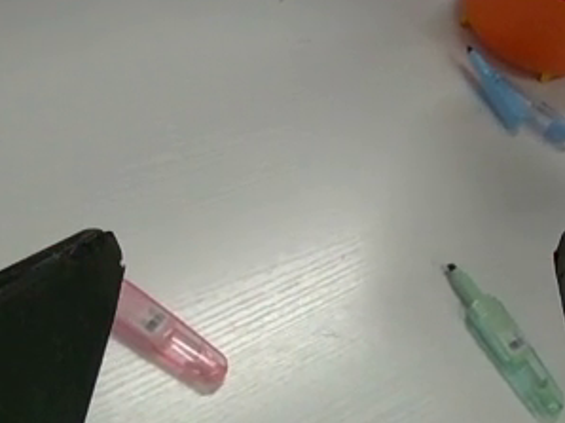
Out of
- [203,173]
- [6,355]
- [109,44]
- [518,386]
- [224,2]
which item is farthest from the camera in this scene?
[224,2]

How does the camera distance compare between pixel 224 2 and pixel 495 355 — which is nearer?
pixel 495 355

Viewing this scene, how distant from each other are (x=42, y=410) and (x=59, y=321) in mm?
14

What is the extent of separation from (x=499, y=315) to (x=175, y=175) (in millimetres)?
234

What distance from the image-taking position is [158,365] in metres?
0.428

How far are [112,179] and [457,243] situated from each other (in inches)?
9.34

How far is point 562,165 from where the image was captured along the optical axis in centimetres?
57.8

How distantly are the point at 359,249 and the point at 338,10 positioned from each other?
22.6 cm

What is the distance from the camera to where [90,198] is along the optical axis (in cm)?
47.4

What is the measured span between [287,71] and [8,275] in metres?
0.463

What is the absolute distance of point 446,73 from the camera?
605mm

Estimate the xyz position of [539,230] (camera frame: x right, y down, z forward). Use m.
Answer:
(0.193, 0.014, 0.540)

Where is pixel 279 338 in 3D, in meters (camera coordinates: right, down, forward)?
(0.000, 0.075, 0.453)

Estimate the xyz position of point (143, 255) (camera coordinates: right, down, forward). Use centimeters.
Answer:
(-8.3, 2.6, 46.2)

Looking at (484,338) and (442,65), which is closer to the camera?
(484,338)

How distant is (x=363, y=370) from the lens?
1.488 ft

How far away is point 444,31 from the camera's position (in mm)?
631

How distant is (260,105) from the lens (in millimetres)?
543

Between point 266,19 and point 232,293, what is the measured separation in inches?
9.46

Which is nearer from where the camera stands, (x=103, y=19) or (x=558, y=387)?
(x=558, y=387)

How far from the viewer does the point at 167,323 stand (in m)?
0.431

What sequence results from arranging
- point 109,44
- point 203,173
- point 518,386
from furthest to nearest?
point 109,44, point 203,173, point 518,386

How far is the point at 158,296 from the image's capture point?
45.0 cm
